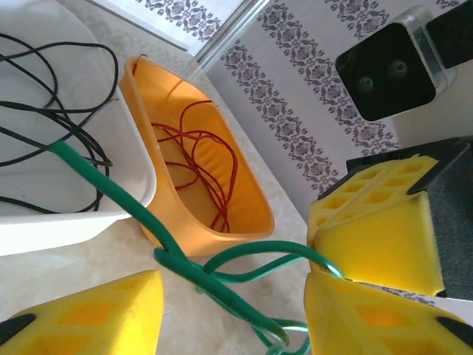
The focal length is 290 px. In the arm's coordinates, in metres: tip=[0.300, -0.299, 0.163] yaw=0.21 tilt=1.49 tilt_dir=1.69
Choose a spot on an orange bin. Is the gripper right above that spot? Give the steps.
Orange bin: pixel (247, 222)
Spot straight below the gripper: below the image
Error right in the image: about 0.129 m
Error up in the image: about 0.217 m
Image right, in the arm's axes = (cos(yaw), sin(yaw)) = (cos(0.21), sin(0.21)) = (0.978, 0.208)
Image up, in the arm's axes = (-sin(yaw), cos(yaw)) = (-0.208, 0.978)
Move = error right * image right + error up * image up = 0.129 * (0.978, 0.208) + 0.217 * (-0.208, 0.978) = (0.081, 0.239) m
Goal = tip + move = (0.300, -0.299) + (0.081, 0.239) = (0.381, -0.060) m
Length of the move = sqrt(0.081^2 + 0.239^2) = 0.252 m
Lined up (within 0.02 m)? 0.252 >= 0.02, so no
